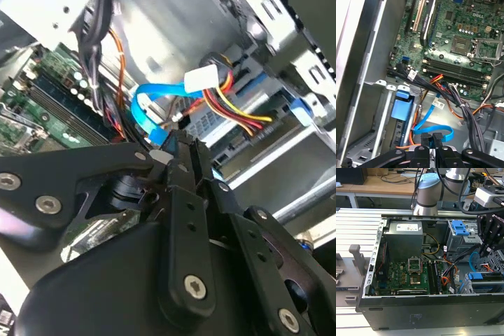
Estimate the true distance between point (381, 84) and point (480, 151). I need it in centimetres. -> about 14.8 cm
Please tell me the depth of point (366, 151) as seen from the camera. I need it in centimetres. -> about 22.5 cm
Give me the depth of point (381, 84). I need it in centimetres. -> about 19.9 cm
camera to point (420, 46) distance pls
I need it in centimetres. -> about 34.3 cm
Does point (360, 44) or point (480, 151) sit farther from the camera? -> point (360, 44)
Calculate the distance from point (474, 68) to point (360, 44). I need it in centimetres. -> about 25.7 cm
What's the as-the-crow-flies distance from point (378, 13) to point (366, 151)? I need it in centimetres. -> about 21.4 cm
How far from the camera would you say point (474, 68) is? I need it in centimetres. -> about 33.2 cm
